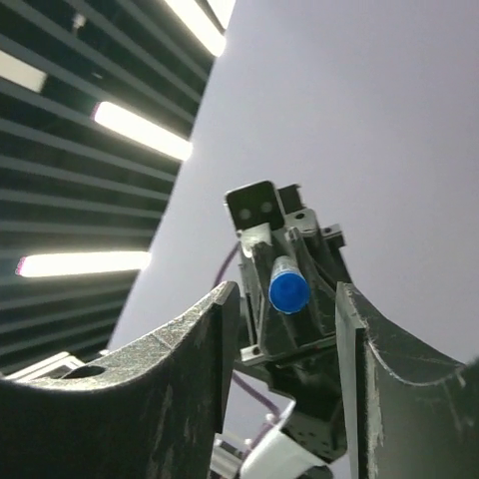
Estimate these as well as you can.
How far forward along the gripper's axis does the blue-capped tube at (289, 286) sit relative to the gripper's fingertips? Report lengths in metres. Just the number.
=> 0.028
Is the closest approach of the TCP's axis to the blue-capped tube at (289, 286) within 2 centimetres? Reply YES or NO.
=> NO
